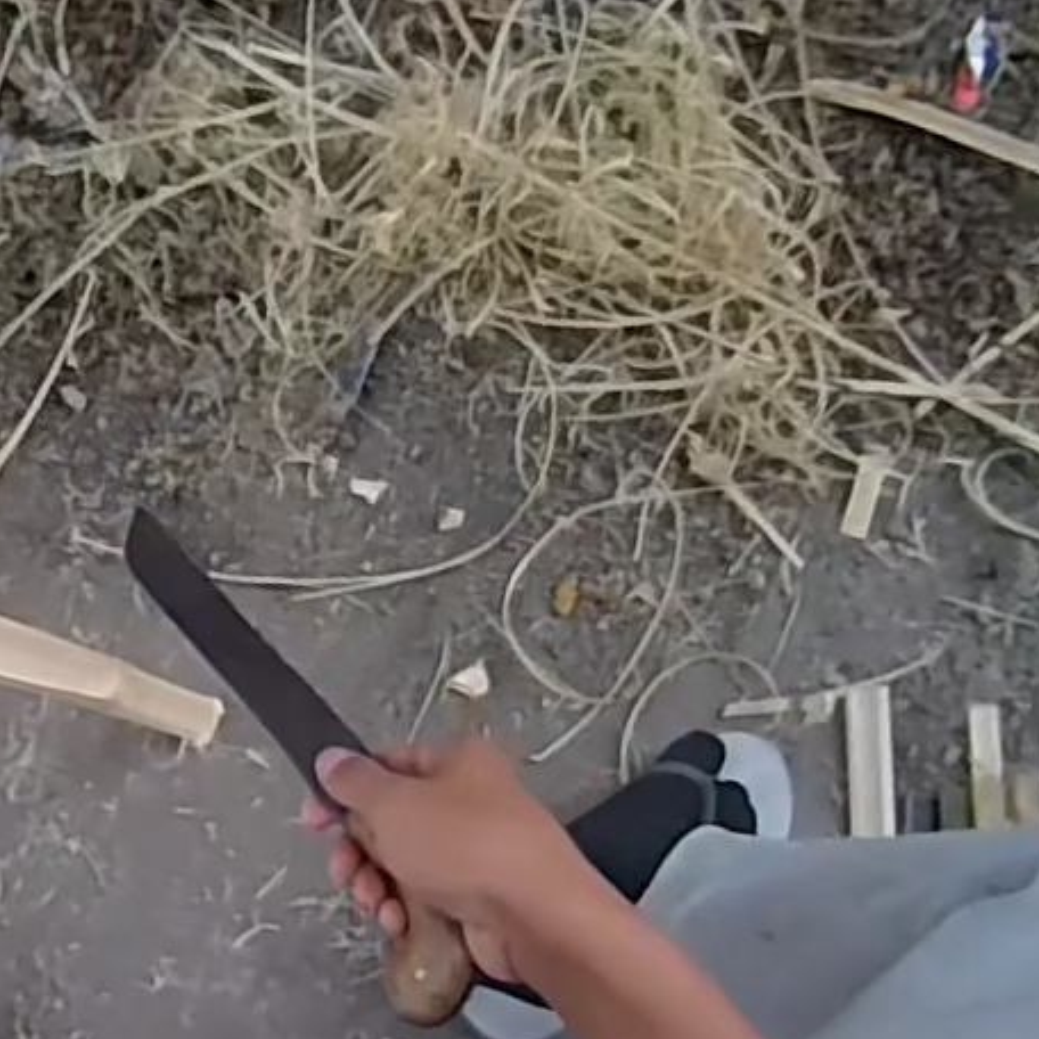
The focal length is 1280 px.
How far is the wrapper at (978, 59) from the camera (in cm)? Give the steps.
Edge pixels: (992, 21), (957, 112)
Actual span across the view ≈ 7.2 cm
Apparent span = sqrt((992 - 957)^2 + (112 - 21)^2) = 97 px
Depth = focal length * actual span / apparent span = 1280 * 7.2 / 97 = 95.0 cm
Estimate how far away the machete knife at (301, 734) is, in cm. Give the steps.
Edge pixels: (146, 510), (457, 1016)
Actual span across the view ≈ 27.1 cm
Apparent span = sqrt((457 - 146)^2 + (1016 - 510)^2) = 594 px
Depth = focal length * actual span / apparent span = 1280 * 27.1 / 594 = 58.4 cm
